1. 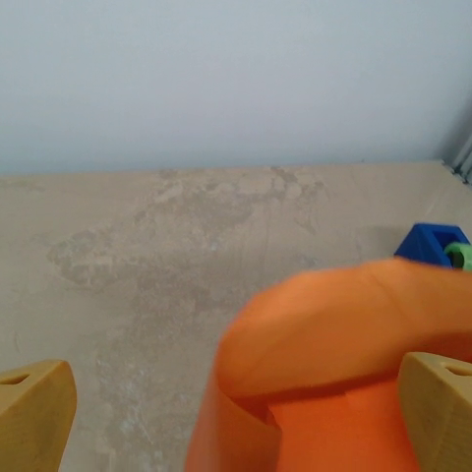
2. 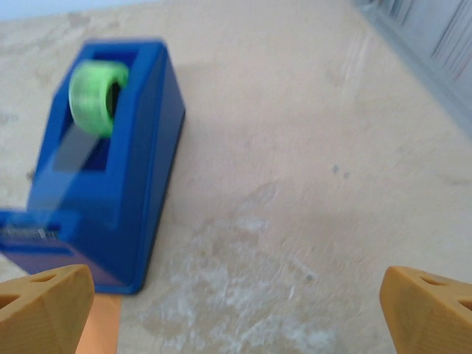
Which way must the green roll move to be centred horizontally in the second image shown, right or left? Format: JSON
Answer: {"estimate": "right"}
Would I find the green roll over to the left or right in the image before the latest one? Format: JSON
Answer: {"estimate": "right"}
